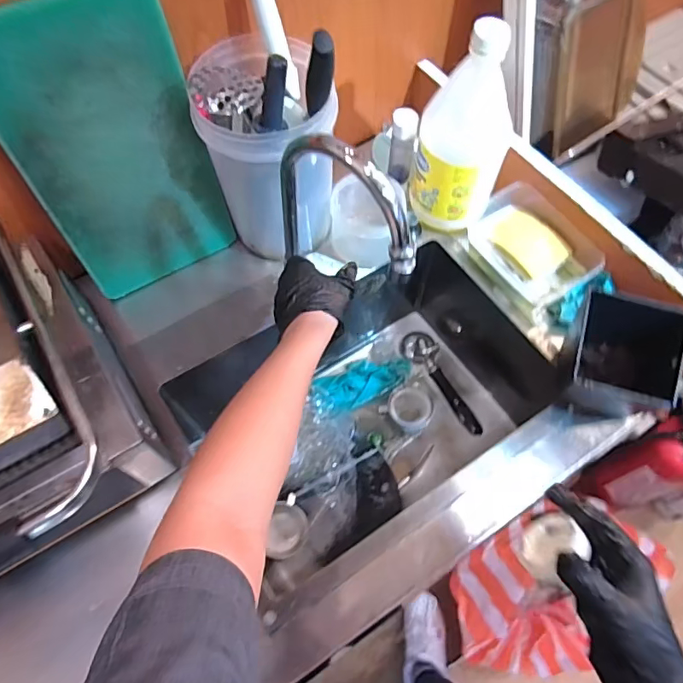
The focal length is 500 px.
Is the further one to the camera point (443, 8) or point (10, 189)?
point (443, 8)

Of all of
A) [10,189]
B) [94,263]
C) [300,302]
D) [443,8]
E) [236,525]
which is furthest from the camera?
[443,8]

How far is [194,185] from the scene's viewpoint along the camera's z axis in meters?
0.654

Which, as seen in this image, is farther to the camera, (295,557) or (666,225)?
(666,225)

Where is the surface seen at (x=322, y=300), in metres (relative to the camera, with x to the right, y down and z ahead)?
(-0.019, -0.040, 0.505)

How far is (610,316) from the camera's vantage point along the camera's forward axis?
0.623 meters

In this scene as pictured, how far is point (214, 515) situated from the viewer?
32.2 centimetres

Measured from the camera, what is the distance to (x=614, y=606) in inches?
13.39

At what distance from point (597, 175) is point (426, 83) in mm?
296

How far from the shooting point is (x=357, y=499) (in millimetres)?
731

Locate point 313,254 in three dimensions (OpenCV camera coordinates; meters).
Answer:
(-0.040, -0.127, 0.752)

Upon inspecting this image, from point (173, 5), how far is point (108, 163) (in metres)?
0.176

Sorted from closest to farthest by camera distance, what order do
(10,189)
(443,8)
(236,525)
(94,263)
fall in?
(236,525) → (10,189) → (94,263) → (443,8)

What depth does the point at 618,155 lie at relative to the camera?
0.738 m

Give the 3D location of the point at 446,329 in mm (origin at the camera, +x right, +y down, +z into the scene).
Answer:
(192, -19, 902)

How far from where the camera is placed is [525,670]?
97.2 centimetres

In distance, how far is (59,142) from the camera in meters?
0.538

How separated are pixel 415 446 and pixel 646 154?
537 millimetres

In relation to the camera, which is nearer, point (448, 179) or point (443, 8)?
point (448, 179)

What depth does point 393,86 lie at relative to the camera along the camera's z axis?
0.797 meters

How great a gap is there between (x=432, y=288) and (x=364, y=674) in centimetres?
89.2

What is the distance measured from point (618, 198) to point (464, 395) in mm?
379

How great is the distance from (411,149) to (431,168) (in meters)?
0.049
